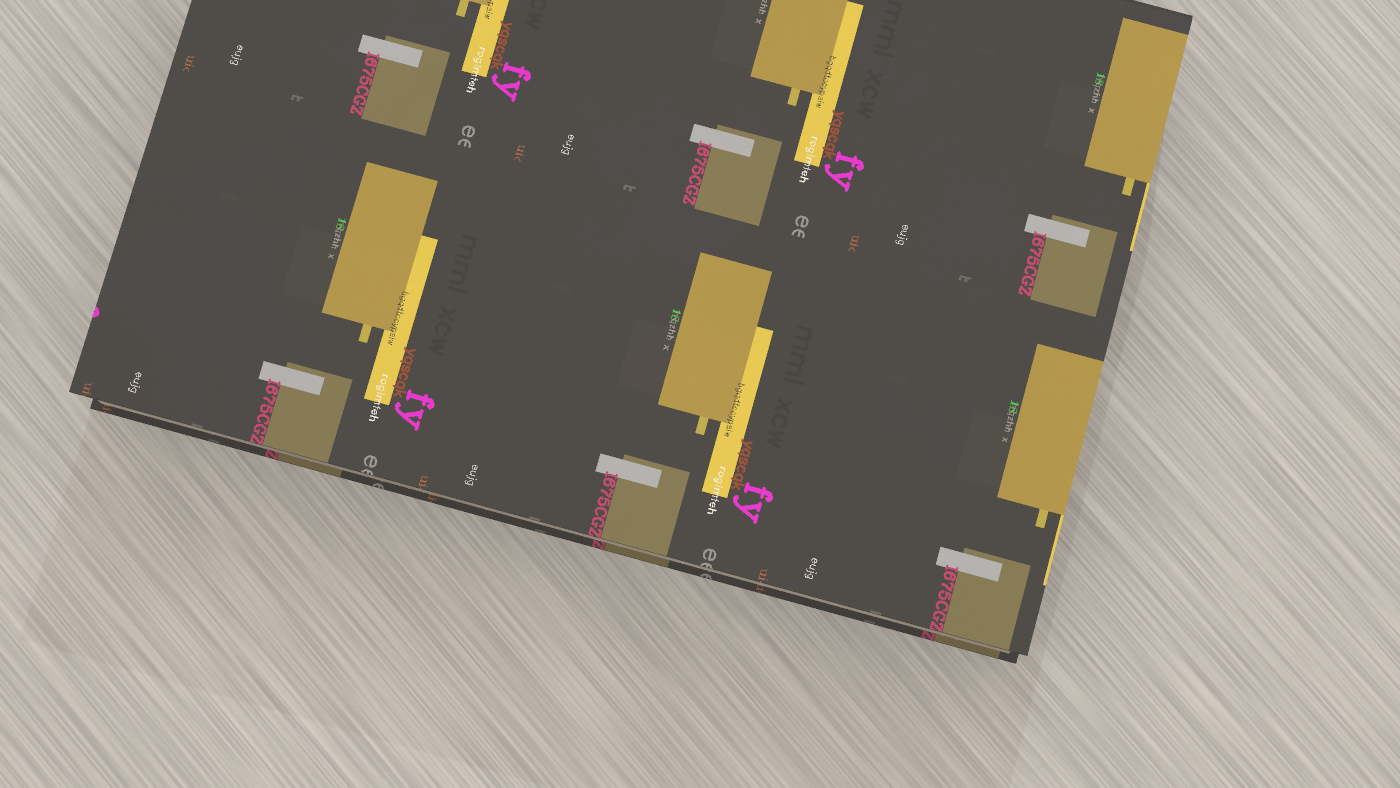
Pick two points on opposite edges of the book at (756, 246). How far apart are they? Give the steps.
Physical size ≈ 19.3 cm
Endpoints: (164, 89), (1108, 340)
Apparent size = √((1108 − 164)² + (340 − 89)²) = 977 px
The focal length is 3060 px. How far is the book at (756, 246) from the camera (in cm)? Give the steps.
Distance = focal length × physical size ÷ apparent size = 3060 × 19.3 ÷ 977 = 60.4 cm
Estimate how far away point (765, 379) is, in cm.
59.8
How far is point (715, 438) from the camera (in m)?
0.596
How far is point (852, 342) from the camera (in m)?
0.599
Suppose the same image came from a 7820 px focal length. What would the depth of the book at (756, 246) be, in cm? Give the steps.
Distance = focal length × physical size ÷ apparent size = 7820 × 19.3 ÷ 977 = 154.5 cm
